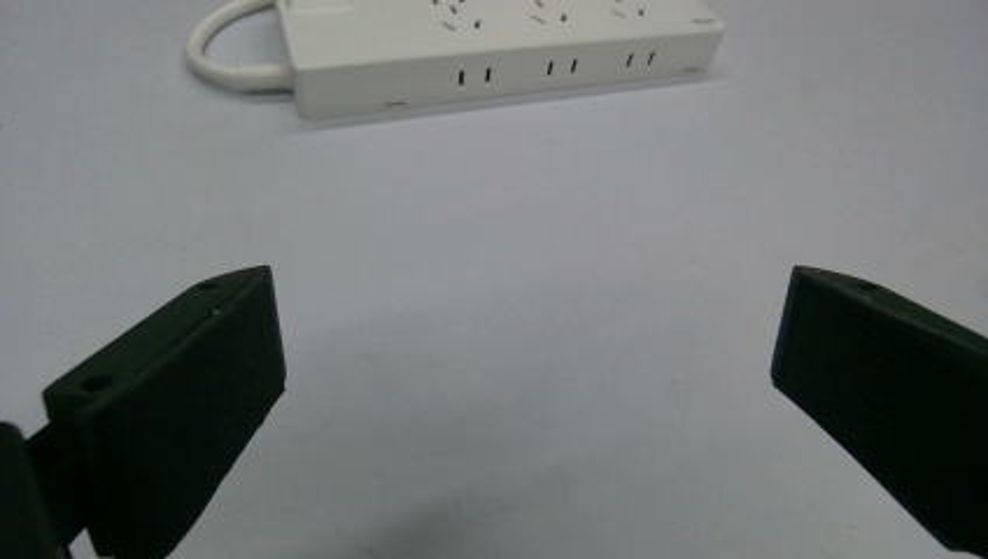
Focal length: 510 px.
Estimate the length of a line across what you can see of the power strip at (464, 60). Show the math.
True size ≈ 25.4 cm
Edge pixels: (187, 60), (711, 60)
Size in pixels = 711 − 187 = 524 px
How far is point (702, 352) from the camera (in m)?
0.169
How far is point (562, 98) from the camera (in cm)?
24.3
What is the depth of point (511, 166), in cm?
21.1
